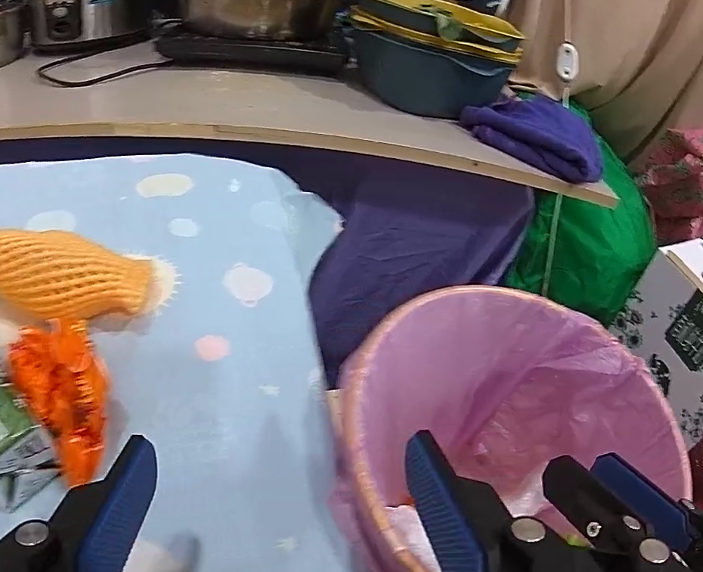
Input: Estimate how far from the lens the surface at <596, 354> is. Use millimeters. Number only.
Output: 315
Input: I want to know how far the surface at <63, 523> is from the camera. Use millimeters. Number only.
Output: 69
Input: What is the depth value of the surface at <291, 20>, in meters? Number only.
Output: 0.599
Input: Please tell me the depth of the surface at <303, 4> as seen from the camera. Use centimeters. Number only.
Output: 58.8
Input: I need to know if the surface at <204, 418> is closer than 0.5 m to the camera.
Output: yep
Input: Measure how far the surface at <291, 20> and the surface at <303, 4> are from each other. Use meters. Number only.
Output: 0.031
